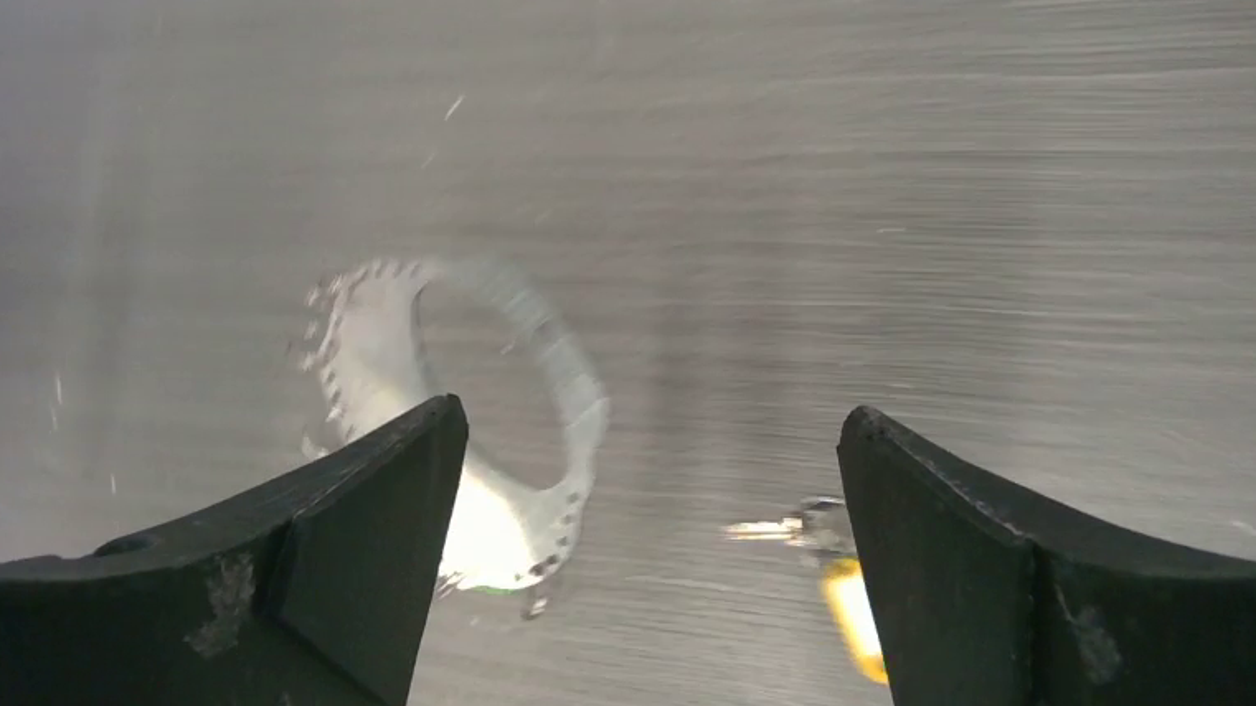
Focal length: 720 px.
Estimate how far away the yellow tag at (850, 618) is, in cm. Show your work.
True size ≈ 4.5 cm
Edges: (836, 562), (866, 677)
Size in pixels = √((866 - 836)² + (677 - 562)²) = 119 px
Distance = focal length · true size / size in pixels = 720 · 4.5 / 119 = 27.2 cm
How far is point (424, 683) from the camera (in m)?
0.320
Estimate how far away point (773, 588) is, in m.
0.290
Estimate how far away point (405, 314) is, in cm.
34.5
